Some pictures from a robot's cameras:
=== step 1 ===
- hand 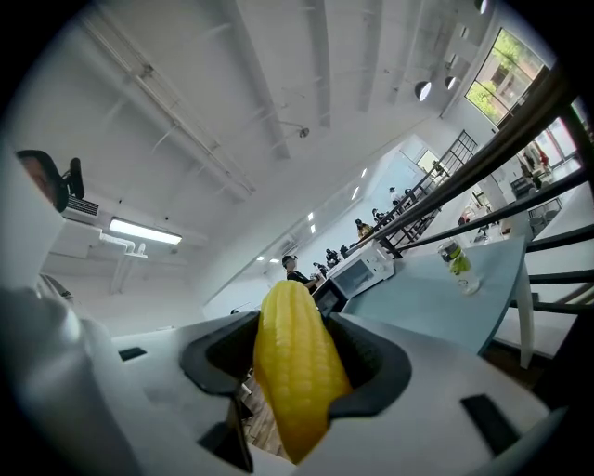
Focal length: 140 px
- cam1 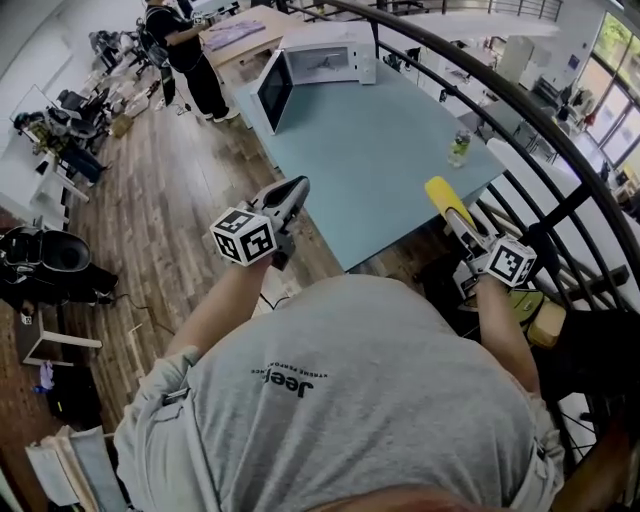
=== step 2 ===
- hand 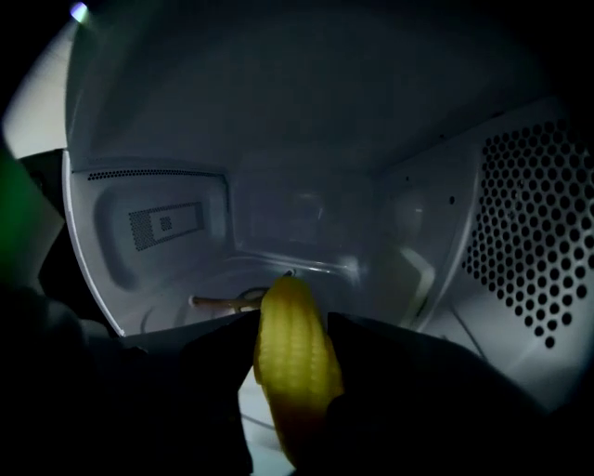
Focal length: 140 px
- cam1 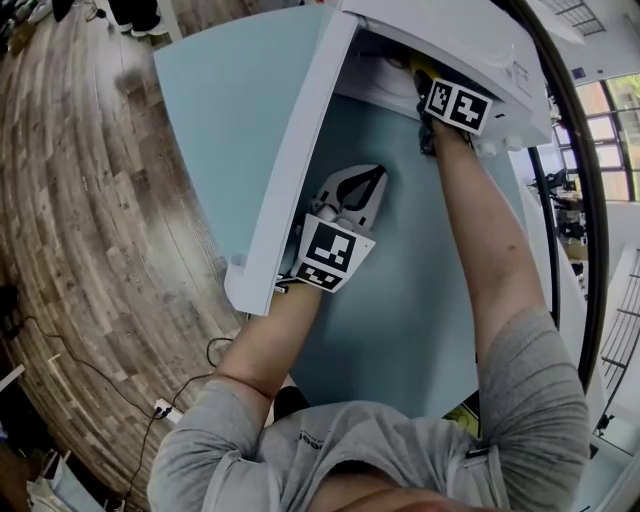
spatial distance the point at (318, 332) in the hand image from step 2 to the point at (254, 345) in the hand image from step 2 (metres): 0.04
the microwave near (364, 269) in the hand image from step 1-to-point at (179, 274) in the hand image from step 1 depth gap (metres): 2.07
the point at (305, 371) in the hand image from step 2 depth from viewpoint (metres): 0.06
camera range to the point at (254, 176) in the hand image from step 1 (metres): 2.86
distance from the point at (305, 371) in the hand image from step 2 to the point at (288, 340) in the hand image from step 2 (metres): 0.02
